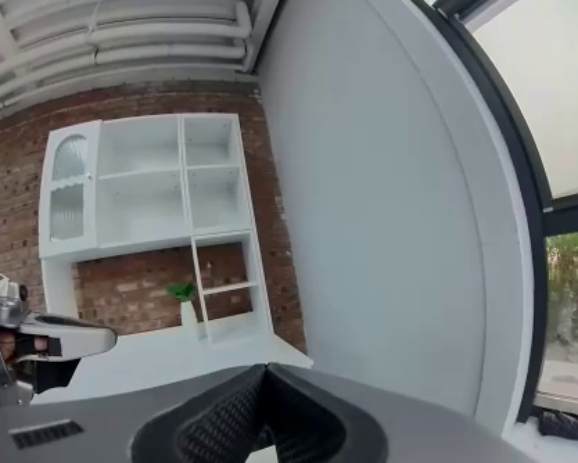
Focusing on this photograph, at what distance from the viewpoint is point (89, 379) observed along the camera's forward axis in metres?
0.474

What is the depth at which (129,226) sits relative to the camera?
0.946 metres

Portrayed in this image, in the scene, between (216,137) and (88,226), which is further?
(216,137)

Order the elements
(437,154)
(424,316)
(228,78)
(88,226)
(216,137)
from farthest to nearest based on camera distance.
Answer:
(228,78)
(216,137)
(88,226)
(424,316)
(437,154)

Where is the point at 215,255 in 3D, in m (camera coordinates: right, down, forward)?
(-0.430, 0.137, 1.174)

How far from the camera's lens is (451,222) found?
1.626 feet

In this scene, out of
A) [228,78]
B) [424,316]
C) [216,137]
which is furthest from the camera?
[228,78]

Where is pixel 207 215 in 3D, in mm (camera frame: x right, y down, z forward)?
(-460, -98, 1137)

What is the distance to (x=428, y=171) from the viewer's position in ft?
1.780

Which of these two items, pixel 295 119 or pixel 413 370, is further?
pixel 295 119

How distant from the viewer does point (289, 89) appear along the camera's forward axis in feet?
3.870

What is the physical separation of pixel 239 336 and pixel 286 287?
49.1 cm

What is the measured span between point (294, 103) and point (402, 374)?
4.617 feet

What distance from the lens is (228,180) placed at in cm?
114.2

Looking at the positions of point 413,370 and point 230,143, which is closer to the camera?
point 413,370

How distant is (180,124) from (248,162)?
53.1cm

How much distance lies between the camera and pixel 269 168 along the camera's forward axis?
1451 mm

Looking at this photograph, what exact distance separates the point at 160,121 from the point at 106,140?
31.6 centimetres

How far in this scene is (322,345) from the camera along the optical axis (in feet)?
3.617

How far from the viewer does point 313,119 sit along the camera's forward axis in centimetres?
100.4

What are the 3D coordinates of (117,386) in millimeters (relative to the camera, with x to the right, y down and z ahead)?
(-596, 526, 465)

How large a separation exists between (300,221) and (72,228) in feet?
3.941

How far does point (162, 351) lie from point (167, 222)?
666 mm
